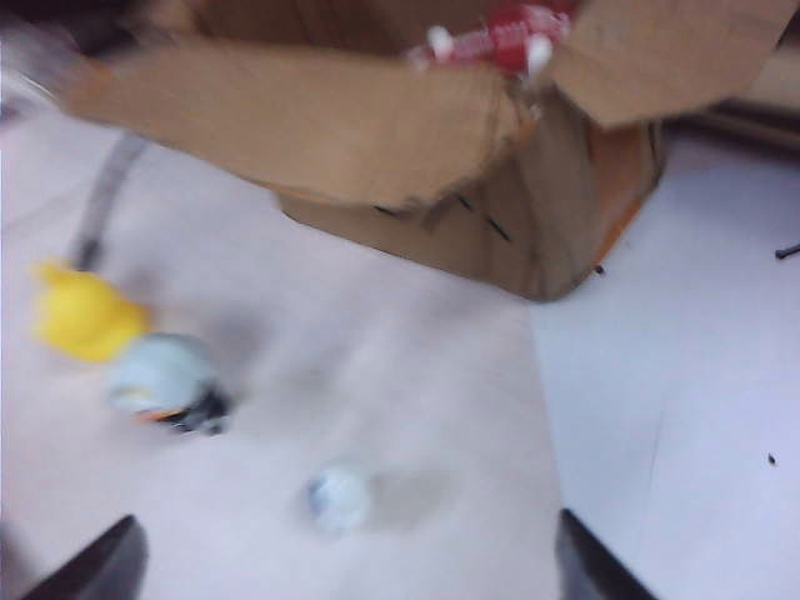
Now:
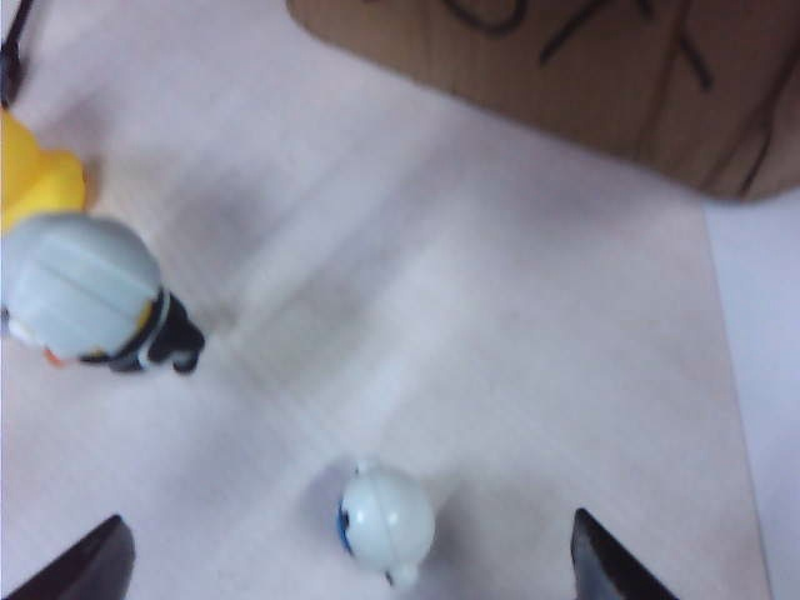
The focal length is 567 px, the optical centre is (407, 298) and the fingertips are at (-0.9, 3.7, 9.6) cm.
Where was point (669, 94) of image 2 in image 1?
[493, 247]
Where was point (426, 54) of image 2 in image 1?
[364, 231]
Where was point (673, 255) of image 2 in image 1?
[510, 334]
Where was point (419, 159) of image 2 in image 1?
[361, 290]
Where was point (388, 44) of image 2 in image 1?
[341, 225]
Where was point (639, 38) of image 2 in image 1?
[470, 220]
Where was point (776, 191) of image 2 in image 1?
[565, 293]
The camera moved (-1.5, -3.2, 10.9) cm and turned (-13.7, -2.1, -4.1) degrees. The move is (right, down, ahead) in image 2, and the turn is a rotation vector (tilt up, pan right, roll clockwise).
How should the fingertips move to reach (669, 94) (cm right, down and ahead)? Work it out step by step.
In image 1: (493, 247)
Lens distortion: small
With the camera's turn undone = (493, 247) rotated by (13.7, 2.1, 4.1) degrees = (528, 111)
Parallax in x = 528 − 669 = -141 px
Pixels from centre = 528 − 407 = 121 px
Depth = (focal length × move right − pixels from centre × move ahead) / parallax = (567 × (-1.5) − 121 × 10.9) / (-141) = (-850.5 − 1318.9) / (-141) = -2169.4 / (-141) = 15.4 cm
Right of the camera = (x − centre x) × depth / focal length = (669 − 407) × 15.4 / 567 = 7.1 cm
Down from the camera = (y − centre y) × depth / focal length = (94 − 298) × 15.4 / 567 = -5.5 cm
From the fingertips = (right, down, depth) − fingertips = (7.1, -5.5, 15.4) − (-0.9, 3.7, 9.6) = (8.0, -9.2, 5.8) cm
Is that point where the fingertips would close? no
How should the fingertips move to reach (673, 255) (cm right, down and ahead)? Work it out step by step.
In image 1: (510, 334)
Lens distortion: small
With the camera's turn undone = (510, 334) rotated by (13.7, 2.1, 4.1) degrees = (535, 205)
Parallax in x = 535 − 673 = -138 px
Pixels from centre = 535 − 407 = 128 px
Depth = (focal length × move right − pixels from centre × move ahead) / parallax = (567 × (-1.5) − 128 × 10.9) / (-138) = (-850.5 − 1395.2) / (-138) = -2245.7 / (-138) = 16.3 cm
Right of the camera = (x − centre x) × depth / focal length = (673 − 407) × 16.3 / 567 = 7.6 cm
Down from the camera = (y − centre y) × depth / focal length = (255 − 298) × 16.3 / 567 = -1.2 cm
From the fingertips = (right, down, depth) − fingertips = (7.6, -1.2, 16.3) − (-0.9, 3.7, 9.6) = (8.5, -4.9, 6.7) cm
Is that point where the fingertips would close? no
